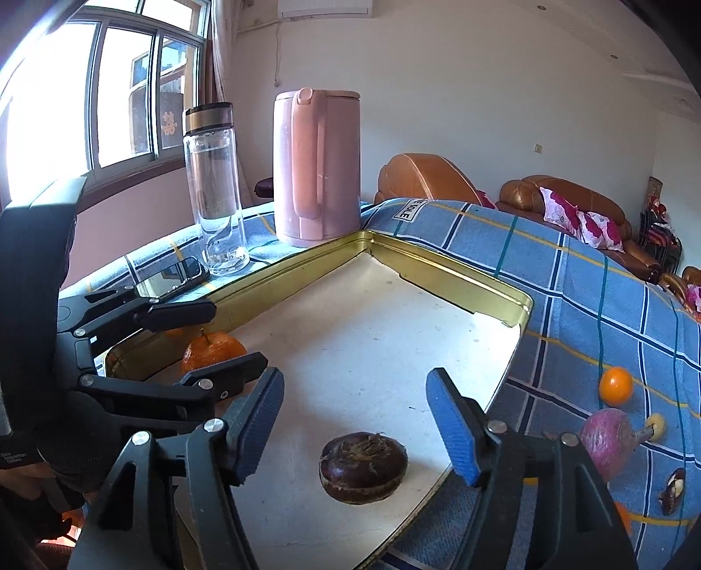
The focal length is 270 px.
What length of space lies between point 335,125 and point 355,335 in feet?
0.83

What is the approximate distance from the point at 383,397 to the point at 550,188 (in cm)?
277.1

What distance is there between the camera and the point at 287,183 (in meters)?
0.33

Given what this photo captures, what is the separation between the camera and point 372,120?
1920mm

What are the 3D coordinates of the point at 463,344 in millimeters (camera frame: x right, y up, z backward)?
(92, -36, -210)

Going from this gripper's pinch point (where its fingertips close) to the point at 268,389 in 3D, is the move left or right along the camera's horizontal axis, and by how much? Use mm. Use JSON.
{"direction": "left", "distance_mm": 35}

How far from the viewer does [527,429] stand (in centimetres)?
14.4

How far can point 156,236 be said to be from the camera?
1160 mm

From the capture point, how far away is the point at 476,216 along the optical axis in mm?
348

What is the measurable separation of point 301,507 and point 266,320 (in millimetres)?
158

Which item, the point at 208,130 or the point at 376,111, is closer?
the point at 208,130

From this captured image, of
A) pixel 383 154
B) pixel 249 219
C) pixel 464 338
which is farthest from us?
pixel 383 154

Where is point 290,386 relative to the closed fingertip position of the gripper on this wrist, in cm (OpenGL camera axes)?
(-4.5, -2.2, -4.6)

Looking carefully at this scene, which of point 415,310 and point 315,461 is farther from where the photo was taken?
point 415,310

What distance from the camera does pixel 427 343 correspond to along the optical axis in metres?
0.21

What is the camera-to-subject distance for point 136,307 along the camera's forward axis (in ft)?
0.41

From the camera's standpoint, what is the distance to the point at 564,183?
6.167ft

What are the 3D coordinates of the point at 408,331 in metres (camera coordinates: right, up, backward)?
(0.046, -0.025, -0.224)

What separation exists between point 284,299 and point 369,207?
0.32 meters

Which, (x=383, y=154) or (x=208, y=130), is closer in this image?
(x=208, y=130)

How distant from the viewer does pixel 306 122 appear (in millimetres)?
232

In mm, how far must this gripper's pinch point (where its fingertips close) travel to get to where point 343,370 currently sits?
63

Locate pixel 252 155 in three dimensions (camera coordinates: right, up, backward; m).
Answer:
(-0.925, 1.333, -2.065)

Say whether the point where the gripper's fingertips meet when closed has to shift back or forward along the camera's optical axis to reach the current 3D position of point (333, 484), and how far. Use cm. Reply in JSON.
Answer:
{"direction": "back", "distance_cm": 2.9}

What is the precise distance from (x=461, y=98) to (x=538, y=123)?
871 millimetres

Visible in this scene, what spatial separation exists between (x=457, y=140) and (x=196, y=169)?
242.9 centimetres

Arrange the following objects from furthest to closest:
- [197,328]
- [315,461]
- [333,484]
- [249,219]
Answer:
[249,219] > [197,328] > [315,461] > [333,484]
